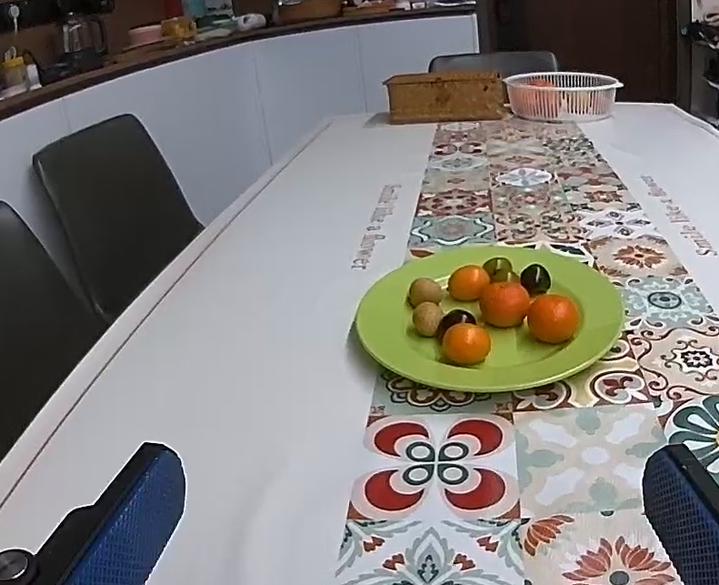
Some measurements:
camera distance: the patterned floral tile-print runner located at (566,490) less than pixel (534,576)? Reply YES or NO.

NO

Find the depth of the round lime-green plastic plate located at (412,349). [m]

approx. 0.426 m

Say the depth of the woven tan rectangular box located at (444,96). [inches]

approx. 45.1 in

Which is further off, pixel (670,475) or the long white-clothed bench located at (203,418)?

the long white-clothed bench located at (203,418)

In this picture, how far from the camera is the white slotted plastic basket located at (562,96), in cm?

approx. 103.9 cm

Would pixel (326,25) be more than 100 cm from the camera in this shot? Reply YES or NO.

YES

